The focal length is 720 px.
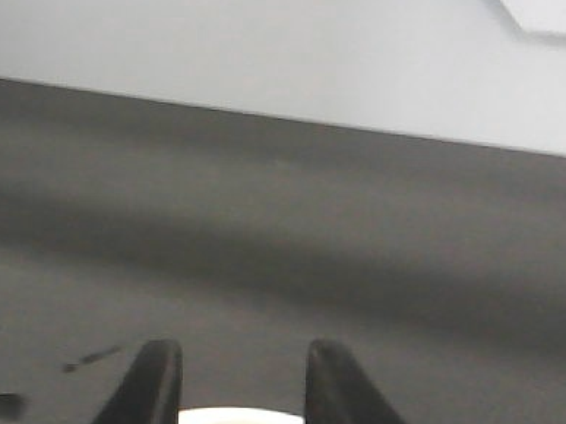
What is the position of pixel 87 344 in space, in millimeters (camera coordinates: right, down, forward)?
(-118, 80, 431)

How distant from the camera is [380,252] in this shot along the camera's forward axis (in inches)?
22.38

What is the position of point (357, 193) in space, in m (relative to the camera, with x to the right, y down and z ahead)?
(0.069, -0.017, 0.672)

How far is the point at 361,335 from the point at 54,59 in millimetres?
643

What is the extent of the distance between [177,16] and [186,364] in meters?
0.547

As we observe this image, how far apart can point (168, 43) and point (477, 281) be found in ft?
1.665

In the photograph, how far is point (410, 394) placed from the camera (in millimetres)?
411

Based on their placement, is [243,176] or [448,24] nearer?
[243,176]

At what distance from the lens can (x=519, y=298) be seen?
20.35 inches

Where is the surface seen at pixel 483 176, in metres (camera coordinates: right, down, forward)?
(0.199, -0.036, 0.733)

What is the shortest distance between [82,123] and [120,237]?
0.960 ft

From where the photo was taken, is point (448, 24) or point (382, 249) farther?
point (448, 24)

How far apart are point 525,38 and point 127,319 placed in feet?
1.721

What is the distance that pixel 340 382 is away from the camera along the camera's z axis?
0.099m

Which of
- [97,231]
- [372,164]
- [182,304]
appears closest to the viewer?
[182,304]

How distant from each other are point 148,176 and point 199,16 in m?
0.260

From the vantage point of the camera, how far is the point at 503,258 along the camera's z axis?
1.875 feet

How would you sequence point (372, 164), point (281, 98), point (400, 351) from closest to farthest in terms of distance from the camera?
point (400, 351)
point (372, 164)
point (281, 98)

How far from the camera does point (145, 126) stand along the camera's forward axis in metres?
0.812

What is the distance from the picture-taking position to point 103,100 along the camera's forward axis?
35.22 inches

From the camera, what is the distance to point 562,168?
76.3cm

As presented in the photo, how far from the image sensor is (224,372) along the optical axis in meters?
0.416

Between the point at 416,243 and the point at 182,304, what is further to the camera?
the point at 416,243
